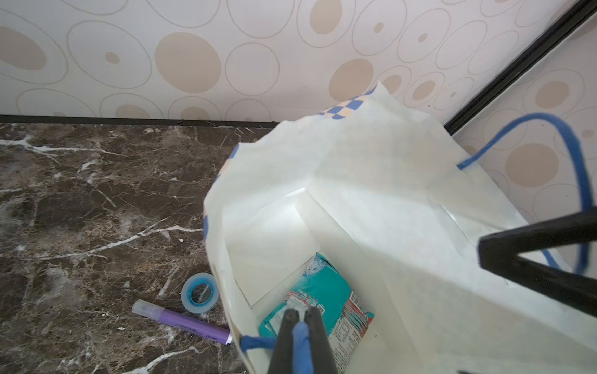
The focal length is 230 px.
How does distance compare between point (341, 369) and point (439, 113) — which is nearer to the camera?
point (341, 369)

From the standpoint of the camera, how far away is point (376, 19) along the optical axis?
1.383ft

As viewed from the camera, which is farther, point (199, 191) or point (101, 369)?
point (199, 191)

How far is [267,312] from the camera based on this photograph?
0.34m

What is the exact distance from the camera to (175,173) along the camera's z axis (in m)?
0.41

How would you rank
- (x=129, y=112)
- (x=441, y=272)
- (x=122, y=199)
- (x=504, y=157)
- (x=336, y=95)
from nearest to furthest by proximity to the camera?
(x=441, y=272)
(x=122, y=199)
(x=129, y=112)
(x=336, y=95)
(x=504, y=157)

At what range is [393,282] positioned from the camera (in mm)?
324

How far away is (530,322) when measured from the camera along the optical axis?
0.20 meters

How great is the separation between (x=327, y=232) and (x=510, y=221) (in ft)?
0.81

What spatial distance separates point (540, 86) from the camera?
0.56m

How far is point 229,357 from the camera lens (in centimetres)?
30.5

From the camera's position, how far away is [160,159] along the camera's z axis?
1.346 ft

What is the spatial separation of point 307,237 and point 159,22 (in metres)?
0.39

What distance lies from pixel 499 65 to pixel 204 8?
0.71 meters

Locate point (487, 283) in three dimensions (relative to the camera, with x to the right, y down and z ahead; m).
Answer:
(0.187, 0.089, 0.224)

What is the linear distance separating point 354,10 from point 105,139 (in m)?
0.48

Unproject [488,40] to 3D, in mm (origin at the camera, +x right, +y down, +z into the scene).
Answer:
(429, -309, 517)

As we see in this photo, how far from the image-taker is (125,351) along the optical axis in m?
0.28

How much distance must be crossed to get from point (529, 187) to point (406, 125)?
62.1 cm

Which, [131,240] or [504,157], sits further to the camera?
[504,157]

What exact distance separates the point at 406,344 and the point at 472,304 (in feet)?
0.43

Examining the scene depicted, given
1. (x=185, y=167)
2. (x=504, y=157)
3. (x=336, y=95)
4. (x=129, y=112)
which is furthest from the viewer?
(x=504, y=157)

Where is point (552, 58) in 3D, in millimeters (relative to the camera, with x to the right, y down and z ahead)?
(602, -286, 542)
